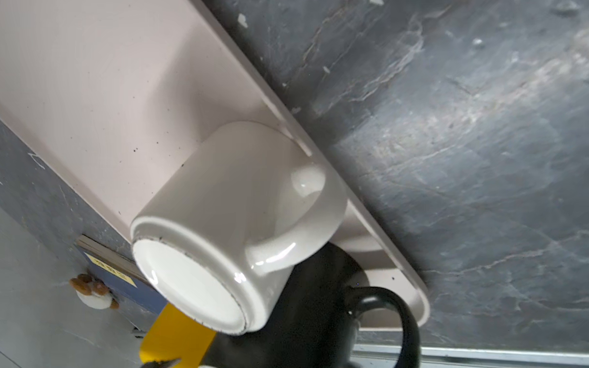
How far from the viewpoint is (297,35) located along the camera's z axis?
0.15 metres

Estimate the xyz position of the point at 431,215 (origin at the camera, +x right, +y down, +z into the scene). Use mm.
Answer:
(69, 16, 179)

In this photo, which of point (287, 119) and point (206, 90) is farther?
point (206, 90)

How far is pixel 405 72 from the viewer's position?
0.14 m

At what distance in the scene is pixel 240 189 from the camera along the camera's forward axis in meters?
0.15

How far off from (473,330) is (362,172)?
127 mm

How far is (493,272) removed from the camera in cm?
18.6

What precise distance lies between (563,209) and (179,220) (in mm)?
162

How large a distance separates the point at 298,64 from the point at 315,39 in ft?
0.05

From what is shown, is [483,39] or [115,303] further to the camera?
[115,303]

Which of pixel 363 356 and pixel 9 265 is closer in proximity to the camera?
pixel 363 356

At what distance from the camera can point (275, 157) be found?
0.16 m

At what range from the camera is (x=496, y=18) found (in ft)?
0.40

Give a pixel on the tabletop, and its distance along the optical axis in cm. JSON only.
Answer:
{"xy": [506, 103], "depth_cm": 13.6}

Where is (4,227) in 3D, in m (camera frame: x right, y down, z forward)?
(-0.623, 0.087, 0.612)

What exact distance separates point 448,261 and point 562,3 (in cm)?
12.2

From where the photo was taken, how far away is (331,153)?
0.18m

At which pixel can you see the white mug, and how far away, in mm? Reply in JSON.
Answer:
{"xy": [231, 194], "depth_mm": 146}

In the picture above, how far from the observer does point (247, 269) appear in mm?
136
